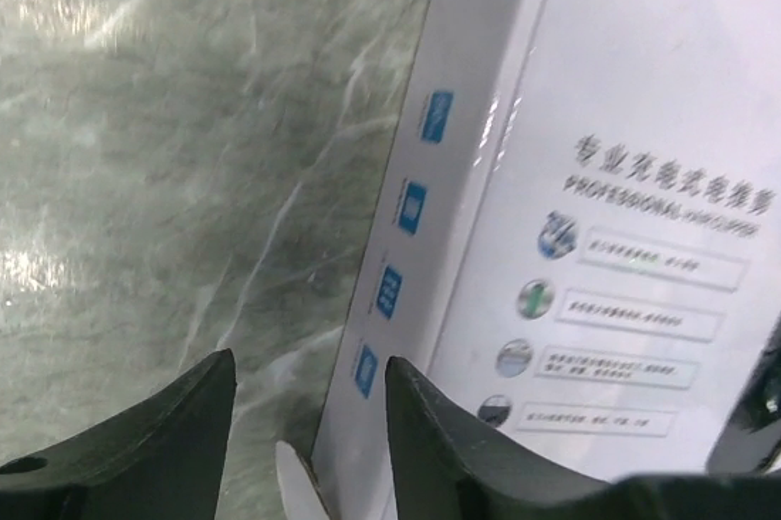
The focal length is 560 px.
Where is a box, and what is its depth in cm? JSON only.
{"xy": [575, 264], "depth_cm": 17.2}
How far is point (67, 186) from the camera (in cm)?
17.7
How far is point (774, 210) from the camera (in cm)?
19.0
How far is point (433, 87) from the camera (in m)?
0.178
